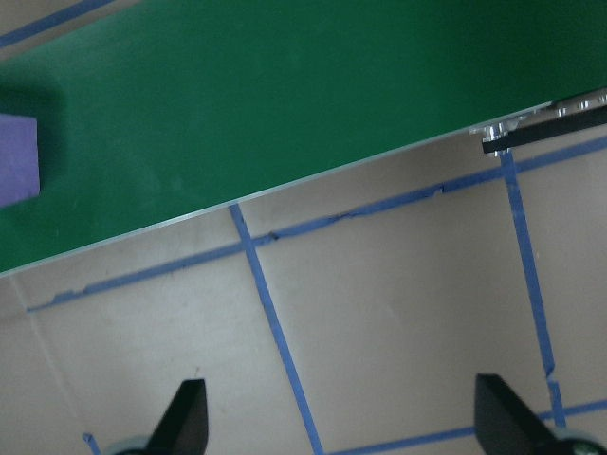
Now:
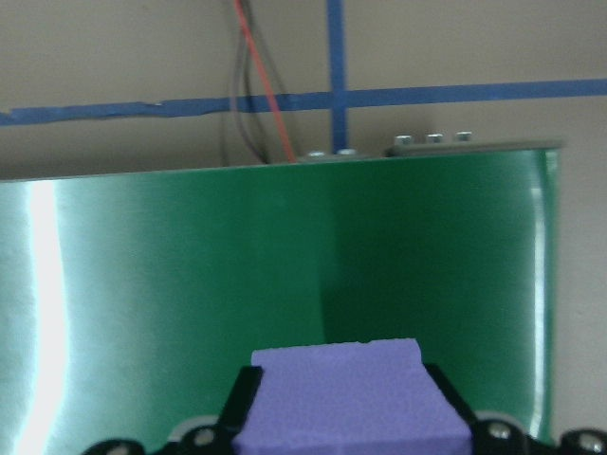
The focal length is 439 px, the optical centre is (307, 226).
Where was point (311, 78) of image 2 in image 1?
out of view
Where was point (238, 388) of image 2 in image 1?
on the gripper
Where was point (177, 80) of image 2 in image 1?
out of view
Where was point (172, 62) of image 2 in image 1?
out of view
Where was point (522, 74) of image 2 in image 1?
out of view
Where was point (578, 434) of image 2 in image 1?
on the gripper
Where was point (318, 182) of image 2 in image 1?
out of view
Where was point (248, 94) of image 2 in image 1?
out of view
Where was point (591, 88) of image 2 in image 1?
out of view
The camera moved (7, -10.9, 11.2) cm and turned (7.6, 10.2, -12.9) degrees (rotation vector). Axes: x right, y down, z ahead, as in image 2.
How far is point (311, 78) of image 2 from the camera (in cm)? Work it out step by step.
In image 1: out of view, so can't triangulate
Depth ~ 26.4 cm
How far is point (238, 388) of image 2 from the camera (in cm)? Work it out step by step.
In image 1: it moves with the camera, so can't triangulate
Depth ~ 13.6 cm
